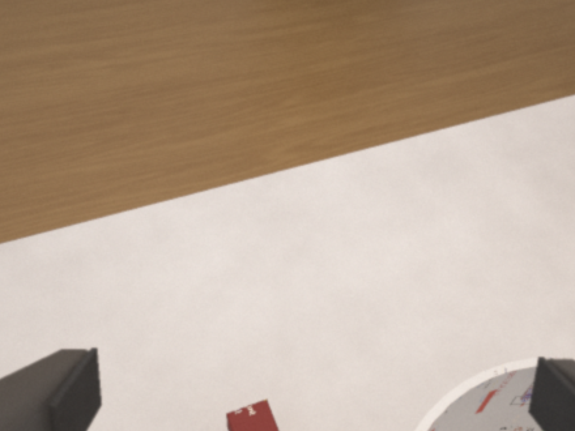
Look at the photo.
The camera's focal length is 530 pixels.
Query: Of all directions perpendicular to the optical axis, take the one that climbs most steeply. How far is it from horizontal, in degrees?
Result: 41 deg
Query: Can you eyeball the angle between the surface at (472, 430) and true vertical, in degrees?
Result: 11 deg
